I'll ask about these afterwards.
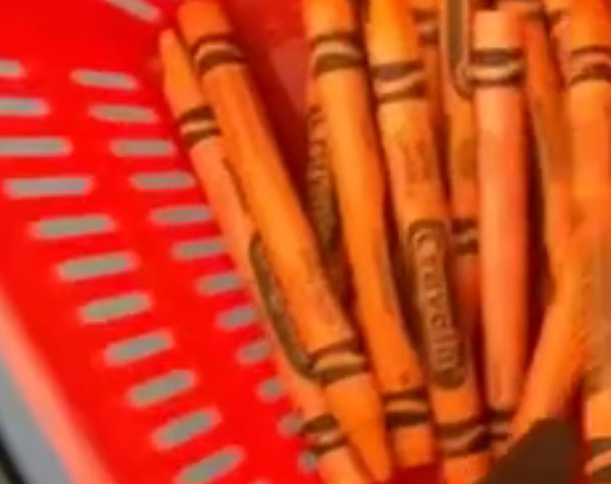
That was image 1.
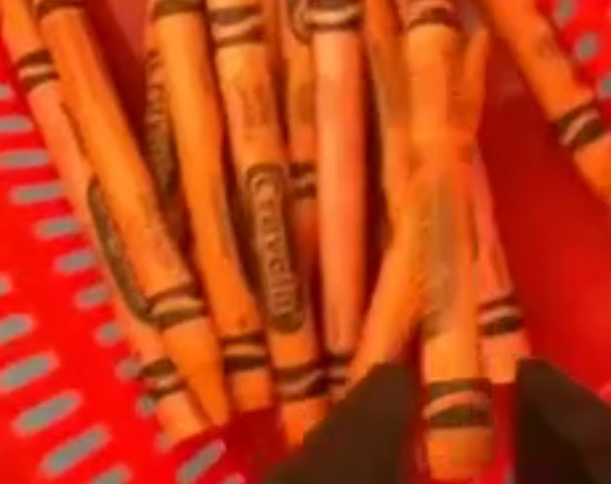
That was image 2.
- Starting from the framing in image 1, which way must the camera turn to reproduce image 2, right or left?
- Right
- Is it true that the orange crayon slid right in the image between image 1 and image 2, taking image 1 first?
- No
